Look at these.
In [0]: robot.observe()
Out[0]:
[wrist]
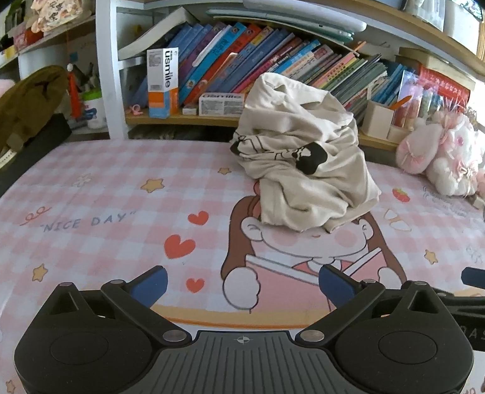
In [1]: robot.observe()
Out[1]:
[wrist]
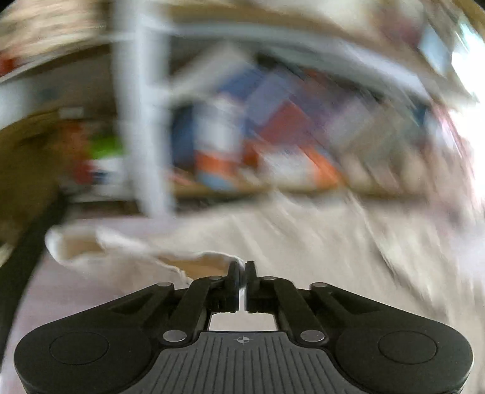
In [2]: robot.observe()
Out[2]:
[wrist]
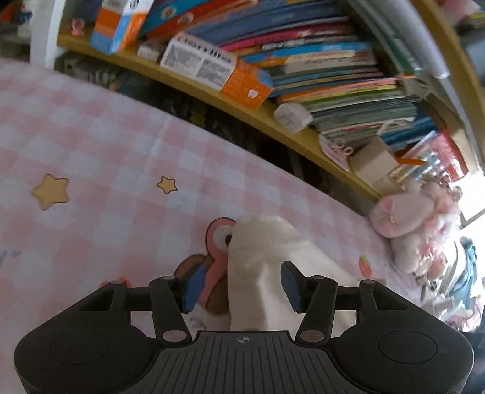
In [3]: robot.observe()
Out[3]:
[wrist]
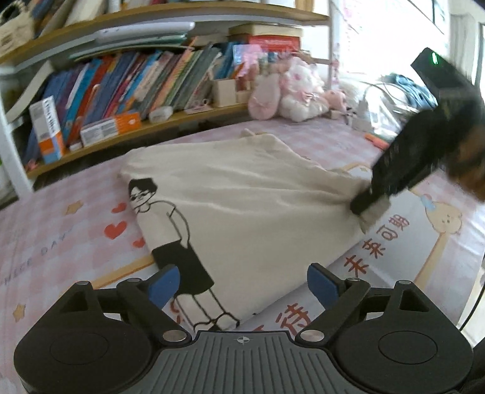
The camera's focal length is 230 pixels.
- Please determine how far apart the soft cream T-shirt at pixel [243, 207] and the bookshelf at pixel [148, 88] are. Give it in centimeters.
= 45.5
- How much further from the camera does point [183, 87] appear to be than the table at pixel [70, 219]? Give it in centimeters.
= 26.6
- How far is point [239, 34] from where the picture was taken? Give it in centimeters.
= 60.8
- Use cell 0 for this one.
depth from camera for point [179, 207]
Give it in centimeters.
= 28.2
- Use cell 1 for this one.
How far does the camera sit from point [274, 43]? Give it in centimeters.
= 33.9
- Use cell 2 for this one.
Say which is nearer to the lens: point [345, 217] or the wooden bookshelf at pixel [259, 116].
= wooden bookshelf at pixel [259, 116]
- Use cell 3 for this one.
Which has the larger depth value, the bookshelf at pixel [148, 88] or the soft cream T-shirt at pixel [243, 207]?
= bookshelf
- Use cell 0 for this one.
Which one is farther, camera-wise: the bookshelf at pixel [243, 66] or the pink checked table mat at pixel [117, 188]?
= bookshelf
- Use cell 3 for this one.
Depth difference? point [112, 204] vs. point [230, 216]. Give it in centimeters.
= 5.4
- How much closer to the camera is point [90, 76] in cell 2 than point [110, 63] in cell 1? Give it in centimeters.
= 16.2
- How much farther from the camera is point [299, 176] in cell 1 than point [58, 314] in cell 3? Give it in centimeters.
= 36.0
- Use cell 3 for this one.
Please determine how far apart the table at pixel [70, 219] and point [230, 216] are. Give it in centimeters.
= 25.3
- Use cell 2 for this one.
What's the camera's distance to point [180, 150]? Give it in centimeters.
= 24.6
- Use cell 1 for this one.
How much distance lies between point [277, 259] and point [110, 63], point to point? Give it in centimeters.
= 54.9
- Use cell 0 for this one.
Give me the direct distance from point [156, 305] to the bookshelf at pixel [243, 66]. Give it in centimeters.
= 44.9
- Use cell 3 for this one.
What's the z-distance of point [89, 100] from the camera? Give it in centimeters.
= 44.3
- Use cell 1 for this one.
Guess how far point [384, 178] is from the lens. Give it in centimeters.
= 45.8
